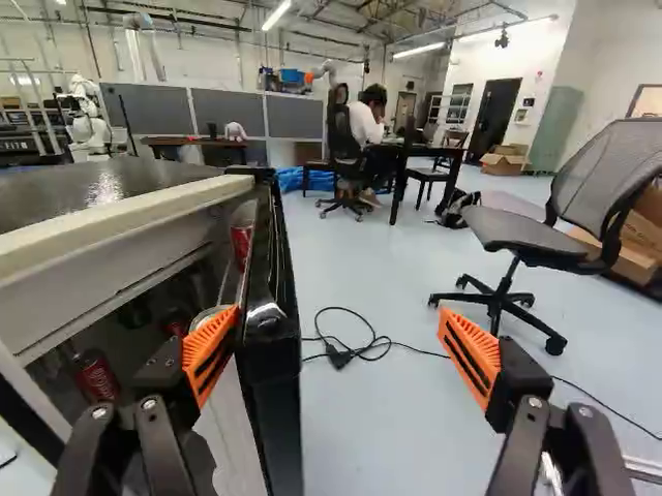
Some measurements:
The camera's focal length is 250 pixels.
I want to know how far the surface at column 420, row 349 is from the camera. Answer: Roughly 1.18 m.
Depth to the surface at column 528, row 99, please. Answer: That's 5.46 m.
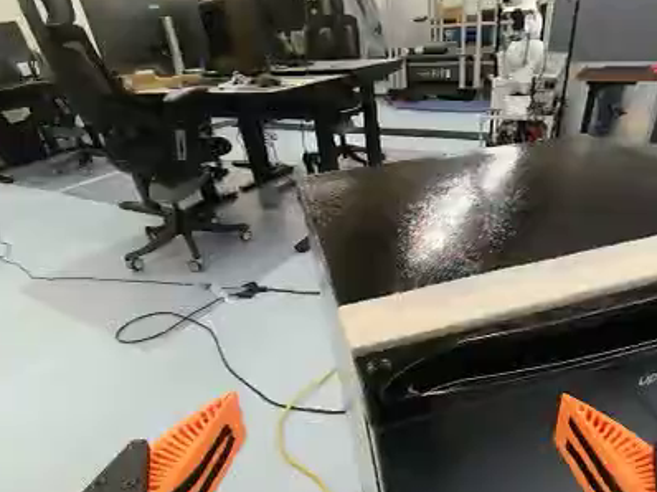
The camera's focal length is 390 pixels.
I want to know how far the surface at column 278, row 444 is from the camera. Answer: Roughly 1.11 m.
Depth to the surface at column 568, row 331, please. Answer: That's 0.23 m.
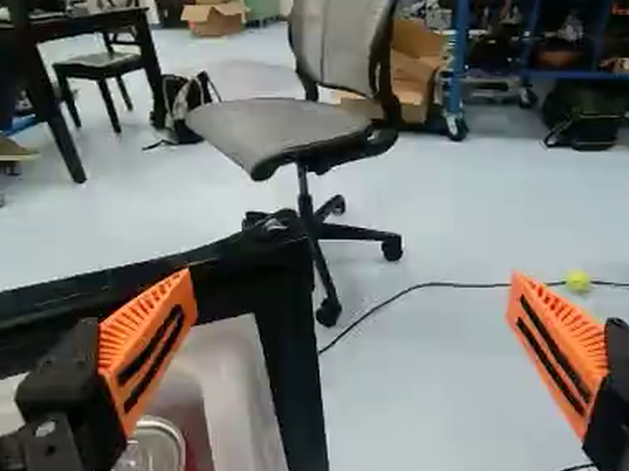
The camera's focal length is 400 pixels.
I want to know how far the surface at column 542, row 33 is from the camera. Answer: Roughly 2.05 m.
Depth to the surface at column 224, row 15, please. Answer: That's 6.06 m.
